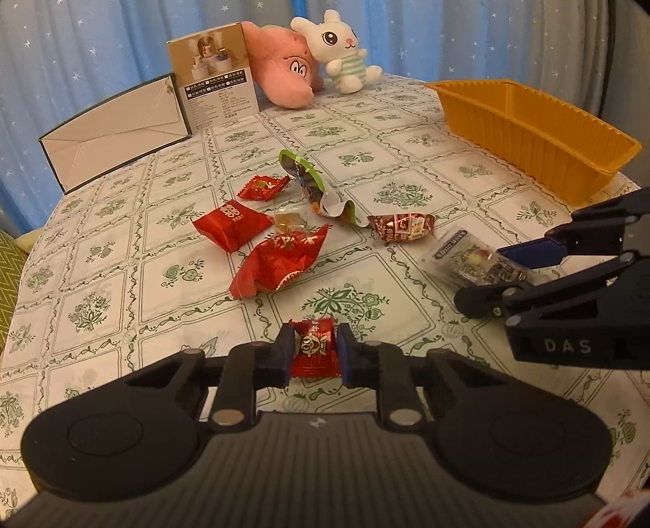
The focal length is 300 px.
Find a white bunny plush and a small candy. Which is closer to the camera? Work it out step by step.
White bunny plush: pixel (332, 43), depth: about 44.8 cm
Small candy: pixel (231, 224), depth: about 22.1 cm
Depths: 22.1 < 44.8
Answer: small candy
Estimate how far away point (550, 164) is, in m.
0.22
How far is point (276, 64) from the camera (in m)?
0.47
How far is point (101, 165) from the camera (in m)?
0.41
